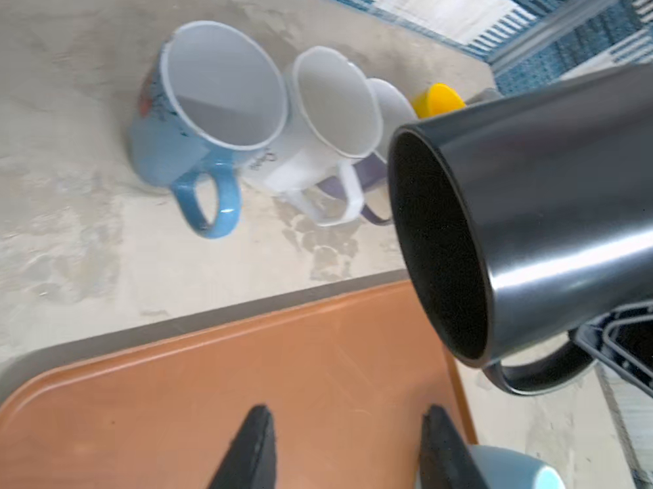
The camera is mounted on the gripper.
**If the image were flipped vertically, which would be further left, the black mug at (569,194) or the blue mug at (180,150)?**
the blue mug

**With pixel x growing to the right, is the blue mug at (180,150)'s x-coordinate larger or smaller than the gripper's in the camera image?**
smaller

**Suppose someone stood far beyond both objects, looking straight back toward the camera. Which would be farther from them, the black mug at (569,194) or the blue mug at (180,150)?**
the black mug

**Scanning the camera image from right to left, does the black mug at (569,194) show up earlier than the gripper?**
yes

